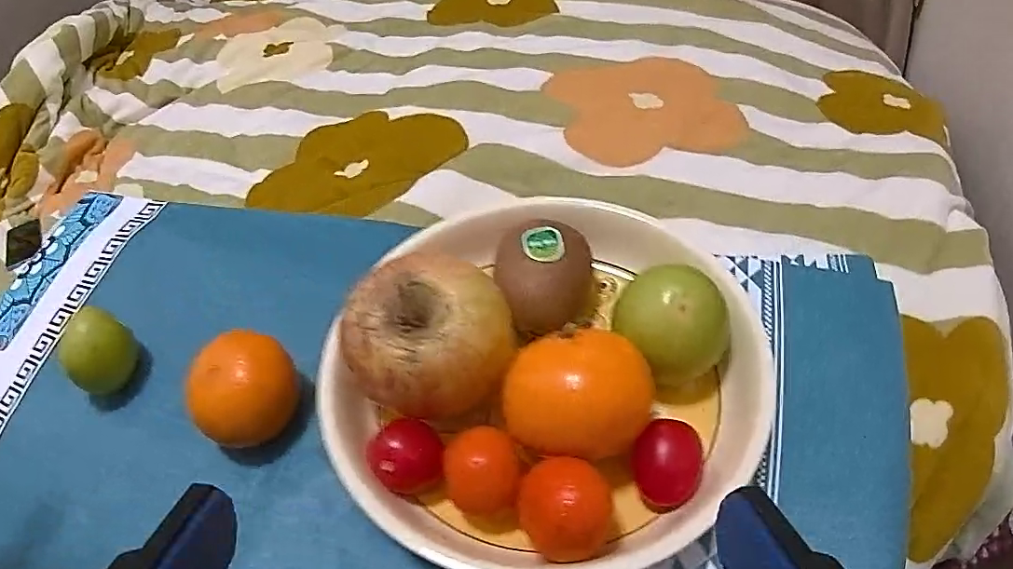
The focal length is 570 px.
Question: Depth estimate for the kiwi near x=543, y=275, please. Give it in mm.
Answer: 262 mm.

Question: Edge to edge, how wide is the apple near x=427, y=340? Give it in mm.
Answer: 72 mm.

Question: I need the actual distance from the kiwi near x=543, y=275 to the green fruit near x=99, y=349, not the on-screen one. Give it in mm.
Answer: 249 mm.

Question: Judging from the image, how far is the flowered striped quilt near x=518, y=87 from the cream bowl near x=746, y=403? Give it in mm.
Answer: 673 mm.

